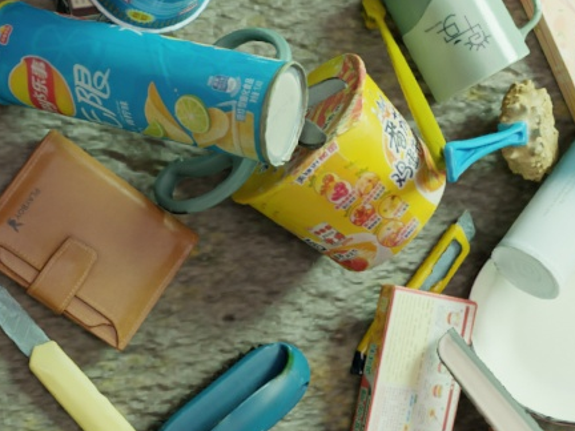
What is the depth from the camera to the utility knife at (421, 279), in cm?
98.8
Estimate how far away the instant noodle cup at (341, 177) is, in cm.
90.5
